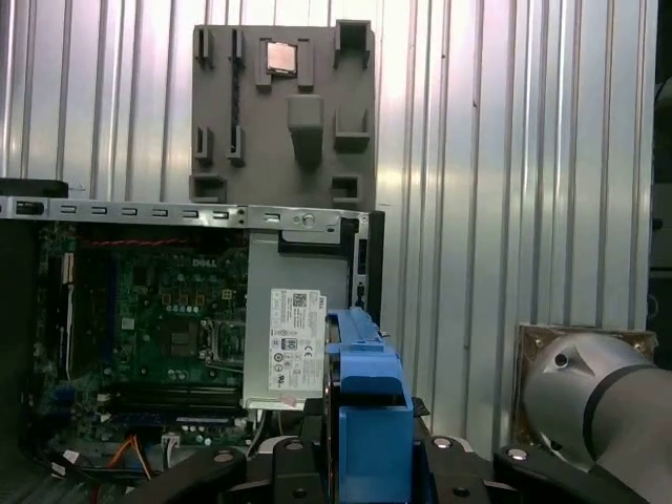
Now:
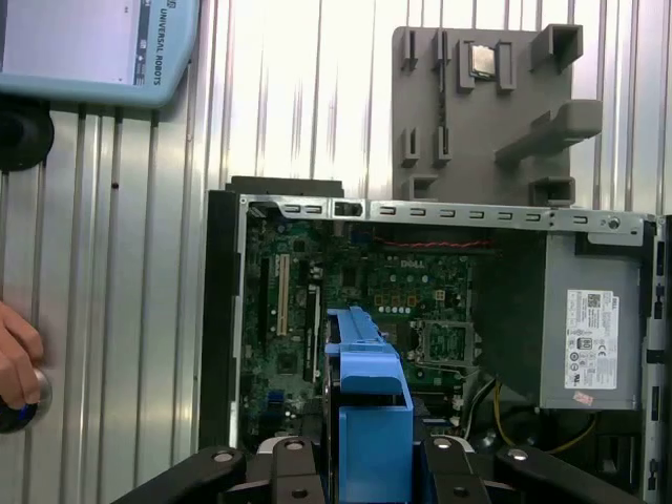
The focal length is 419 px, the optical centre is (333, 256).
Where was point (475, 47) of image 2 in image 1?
[271, 44]
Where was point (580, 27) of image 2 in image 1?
[368, 23]
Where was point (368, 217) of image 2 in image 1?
[49, 216]
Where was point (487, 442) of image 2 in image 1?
hidden
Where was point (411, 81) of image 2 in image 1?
[211, 78]
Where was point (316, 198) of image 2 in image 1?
[2, 198]
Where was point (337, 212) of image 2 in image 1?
[19, 211]
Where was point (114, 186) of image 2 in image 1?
out of view
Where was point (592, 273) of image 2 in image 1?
[298, 272]
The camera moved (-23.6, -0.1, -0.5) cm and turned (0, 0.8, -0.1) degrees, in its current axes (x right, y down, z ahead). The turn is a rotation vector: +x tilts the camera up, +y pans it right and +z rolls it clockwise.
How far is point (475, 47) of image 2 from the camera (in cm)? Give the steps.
Match in image 1: (271, 44)
Lens distortion: small
With the camera's turn undone = (271, 44) rotated by (0, -0.8, 0.1) degrees = (265, 43)
Parallax in x = 265 - 475 = -210 px
Pixels from centre = 265 - 333 = -68 px
Depth = (focal length × move right - pixels from centre × move ahead) / parallax = (419 × (-23.6) - (-68) × (-0.5)) / (-210) = (-9888.4 - 34) / (-210) = -9922.4 / (-210) = 47.2 cm
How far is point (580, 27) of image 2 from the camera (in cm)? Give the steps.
Match in image 1: (368, 23)
Lens distortion: small
With the camera's turn undone = (368, 23) rotated by (0, -0.8, 0.1) degrees = (363, 23)
Parallax in x = 363 - 580 = -217 px
Pixels from centre = 363 - 333 = 30 px
Depth = (focal length × move right - pixels from centre × move ahead) / parallax = (419 × (-23.6) - 30 × (-0.5)) / (-217) = (-9888.4 - (-15)) / (-217) = -9873.4 / (-217) = 45.5 cm
